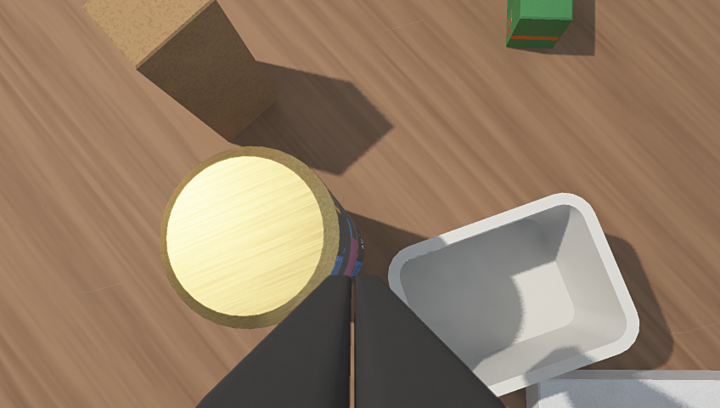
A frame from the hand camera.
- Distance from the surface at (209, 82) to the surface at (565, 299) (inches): 7.9 in
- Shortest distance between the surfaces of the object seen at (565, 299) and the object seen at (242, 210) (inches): 0.6 in
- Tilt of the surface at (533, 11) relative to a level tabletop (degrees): 0 deg
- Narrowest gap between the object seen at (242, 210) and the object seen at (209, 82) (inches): 2.0 in
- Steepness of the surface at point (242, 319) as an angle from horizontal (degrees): 43 deg
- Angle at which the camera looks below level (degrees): 82 deg
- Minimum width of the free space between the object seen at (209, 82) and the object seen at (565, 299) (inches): 4.3 in
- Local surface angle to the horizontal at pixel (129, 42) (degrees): 0 deg
